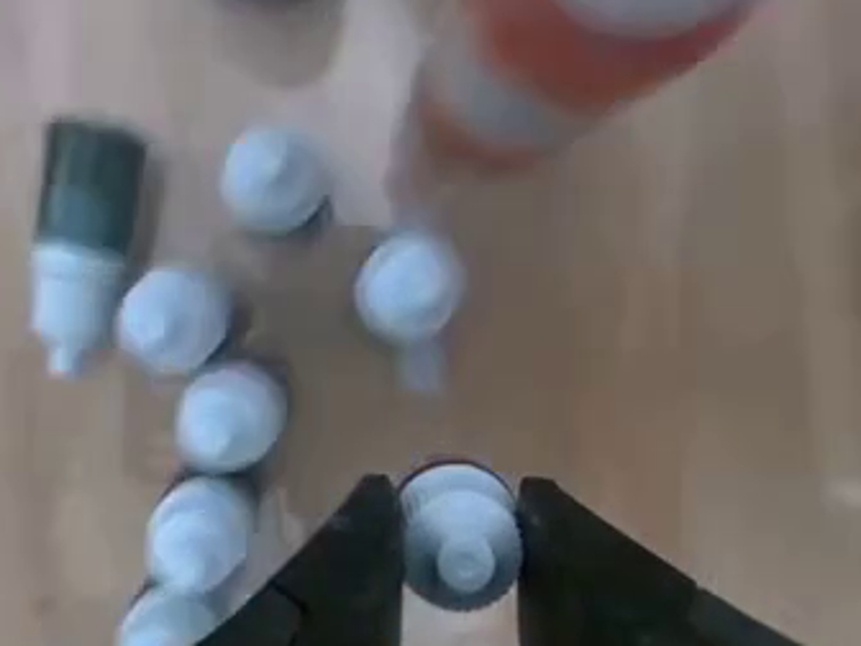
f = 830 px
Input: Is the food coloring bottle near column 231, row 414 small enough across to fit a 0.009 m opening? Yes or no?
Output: no
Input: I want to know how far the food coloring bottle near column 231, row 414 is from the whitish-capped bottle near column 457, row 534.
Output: ~0.064 m
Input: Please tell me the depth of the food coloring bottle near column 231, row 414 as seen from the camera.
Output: ~0.146 m
